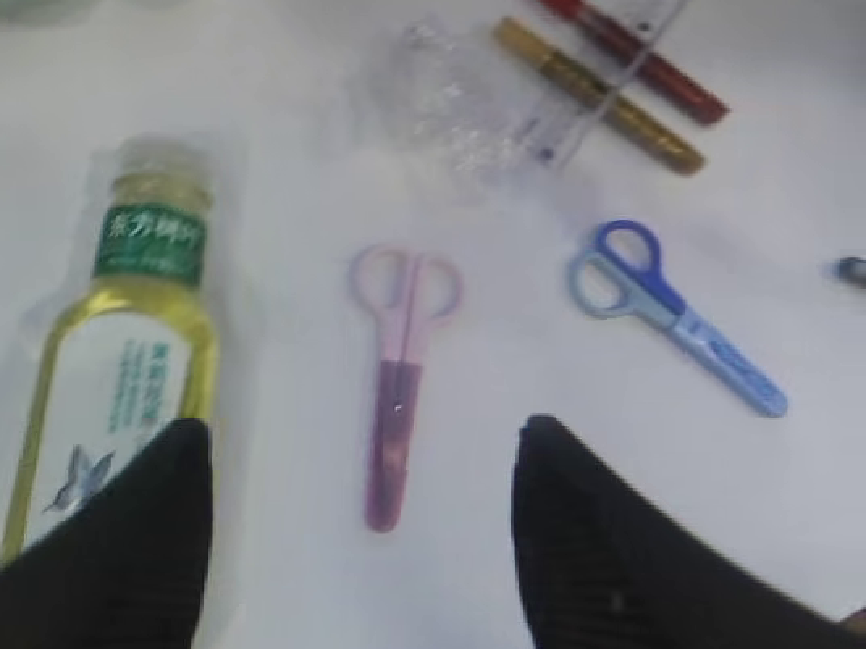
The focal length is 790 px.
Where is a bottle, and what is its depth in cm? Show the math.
Position in the image: (131, 352)
Endpoints: (44, 345), (215, 382)
Apparent size = sqrt((215 - 44)^2 + (382 - 345)^2) = 175 px
True size: about 5.9 cm
Distance = focal length * true size / apparent size = 790 * 5.9 / 175 = 26.6 cm
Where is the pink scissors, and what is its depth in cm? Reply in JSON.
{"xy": [398, 368], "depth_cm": 34.7}
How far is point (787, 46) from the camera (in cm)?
45.9
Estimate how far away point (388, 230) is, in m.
0.371
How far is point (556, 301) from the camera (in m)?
0.378
